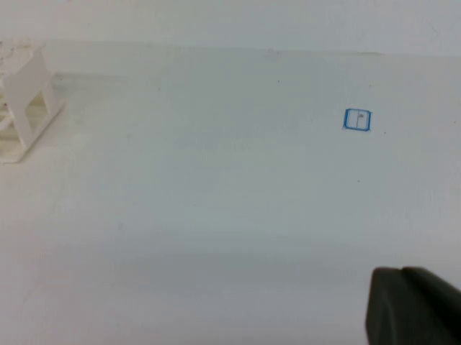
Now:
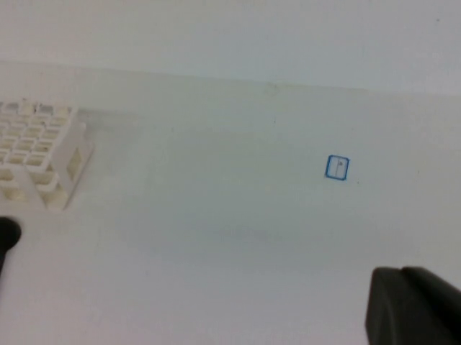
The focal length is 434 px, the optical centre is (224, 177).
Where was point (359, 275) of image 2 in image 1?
[402, 224]
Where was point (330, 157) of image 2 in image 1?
[347, 110]
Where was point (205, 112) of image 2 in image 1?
[198, 74]
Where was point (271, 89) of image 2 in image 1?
[273, 55]
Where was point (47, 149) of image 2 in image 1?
[0, 80]
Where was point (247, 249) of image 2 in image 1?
[252, 199]
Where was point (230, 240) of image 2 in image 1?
[229, 190]
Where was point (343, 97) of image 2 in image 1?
[356, 60]
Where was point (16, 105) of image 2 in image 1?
out of view
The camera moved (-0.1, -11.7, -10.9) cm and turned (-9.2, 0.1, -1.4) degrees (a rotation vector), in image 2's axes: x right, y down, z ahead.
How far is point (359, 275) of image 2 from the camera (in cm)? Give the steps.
In image 1: (402, 224)
Lens distortion: small
Corrected for the turn = (402, 224) rotated by (9.2, -0.1, 1.4) degrees = (400, 158)
Parallax in y = 158 - 275 = -117 px
Pixels from centre = 158 - 177 = -19 px
Depth = (focal length * move down - pixels from centre * move ahead) / parallax = (434 * (-11.7) - (-19) * (-10.9)) / (-117) = (-5077.8 - 207.1) / (-117) = -5284.9 / (-117) = 45.2 cm
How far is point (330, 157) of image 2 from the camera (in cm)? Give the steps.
In image 1: (347, 110)
Lens distortion: small
Corrected for the turn = (347, 110) rotated by (9.2, -0.1, 1.4) degrees = (353, 39)
Parallax in y = 39 - 157 = -118 px
Pixels from centre = 39 - 177 = -138 px
Depth = (focal length * move down - pixels from centre * move ahead) / parallax = (434 * (-11.7) - (-138) * (-10.9)) / (-118) = (-5077.8 - 1504.2) / (-118) = -6582 / (-118) = 55.8 cm
